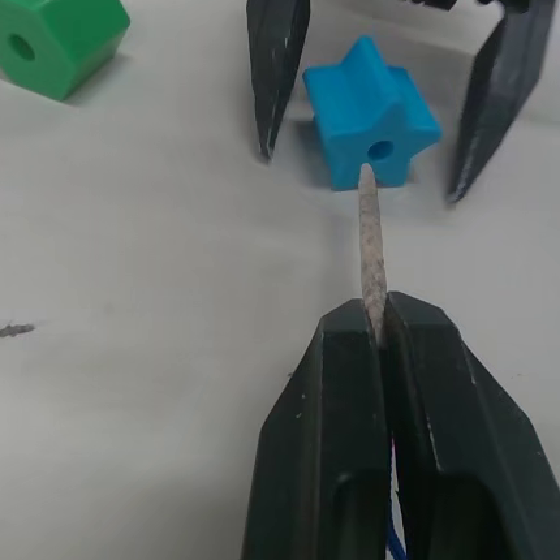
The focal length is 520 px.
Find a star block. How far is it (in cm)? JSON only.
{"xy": [370, 130], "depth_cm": 13.2}
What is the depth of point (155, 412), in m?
0.108
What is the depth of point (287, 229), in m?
0.142
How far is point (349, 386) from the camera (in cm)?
6.5
